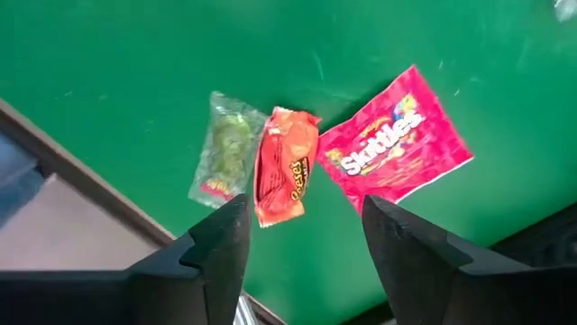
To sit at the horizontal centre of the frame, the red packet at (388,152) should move left.
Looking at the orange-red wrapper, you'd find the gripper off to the right in this shot.
